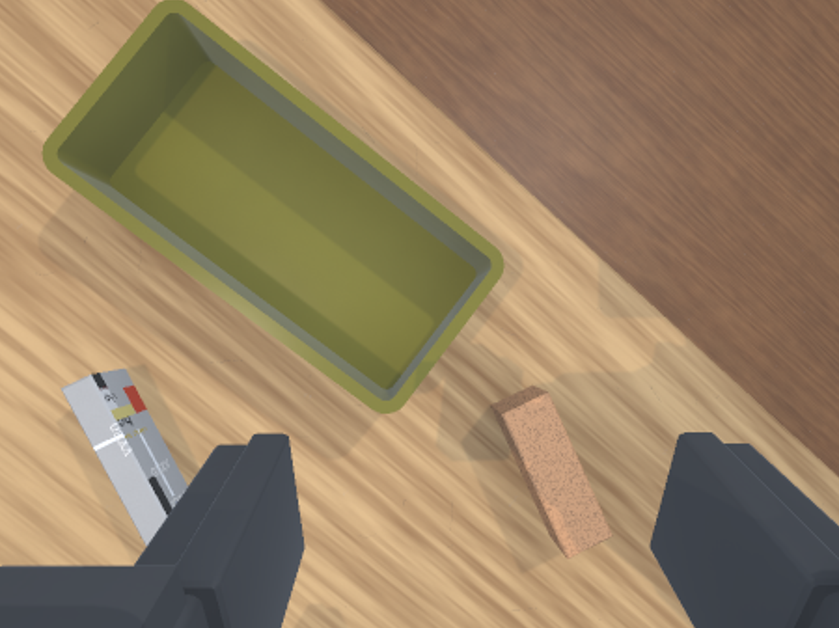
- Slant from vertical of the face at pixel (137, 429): 0 deg
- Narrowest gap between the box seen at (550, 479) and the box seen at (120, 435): 12.9 centimetres
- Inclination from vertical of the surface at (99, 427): 90 deg
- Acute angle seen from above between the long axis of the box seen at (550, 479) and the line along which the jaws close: 65 deg
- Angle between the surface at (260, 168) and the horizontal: 0 deg
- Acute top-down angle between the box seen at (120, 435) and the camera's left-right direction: 64 deg
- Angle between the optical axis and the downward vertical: 4 deg
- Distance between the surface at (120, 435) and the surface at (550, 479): 16.3 centimetres
